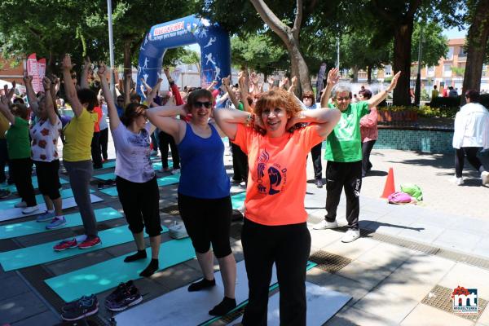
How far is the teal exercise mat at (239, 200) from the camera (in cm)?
705.1
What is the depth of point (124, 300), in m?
3.51
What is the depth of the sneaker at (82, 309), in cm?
320.5
